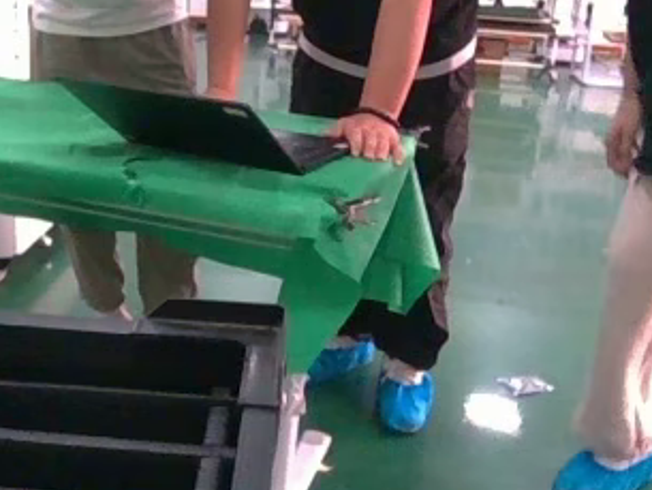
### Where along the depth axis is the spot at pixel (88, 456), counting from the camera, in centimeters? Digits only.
43.7

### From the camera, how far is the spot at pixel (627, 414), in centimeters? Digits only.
160.4

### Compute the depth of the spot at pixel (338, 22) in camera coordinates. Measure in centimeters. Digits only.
146.2

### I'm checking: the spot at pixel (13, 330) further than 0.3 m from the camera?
yes

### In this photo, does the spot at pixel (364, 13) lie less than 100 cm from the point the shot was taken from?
no

